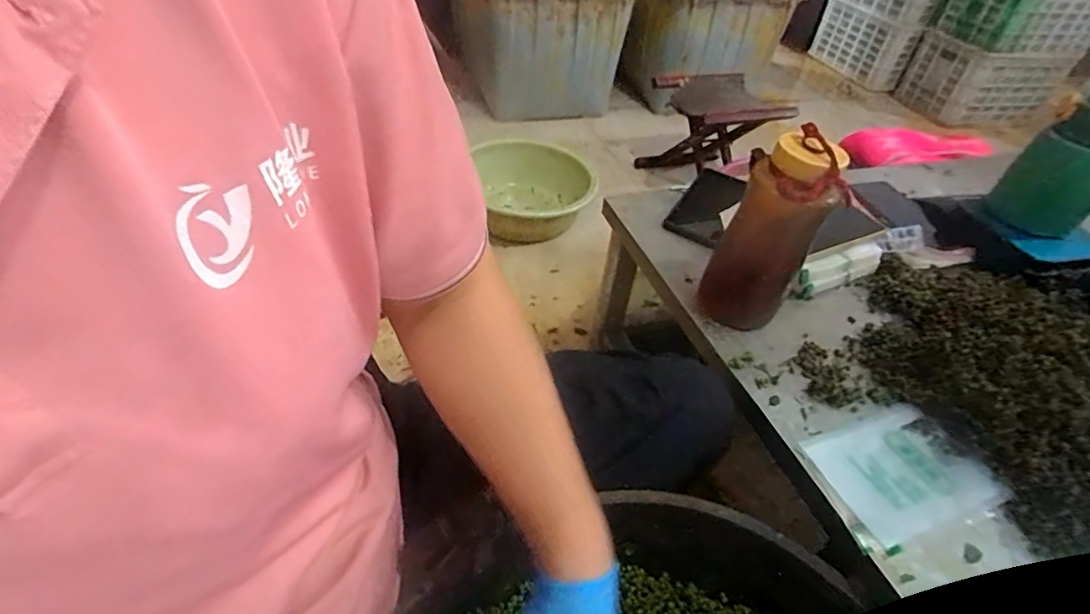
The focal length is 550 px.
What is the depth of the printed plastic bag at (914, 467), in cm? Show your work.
Edge pixels: (802, 442), (1004, 496)
True span ≈ 18.4 cm
Span in pixels = √((1004 − 802)² + (496 − 442)²) = 209 px
Distance = focal length × true span ÷ span in pixels = 550 × 18.4 ÷ 209 = 48.4 cm
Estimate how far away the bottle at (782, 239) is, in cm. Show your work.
Edge pixels: (827, 141), (709, 318)
True span ≈ 21.7 cm
Span in pixels = √((827 − 709)² + (318 − 141)²) = 213 px
Distance = focal length × true span ÷ span in pixels = 550 × 21.7 ÷ 213 = 56.0 cm
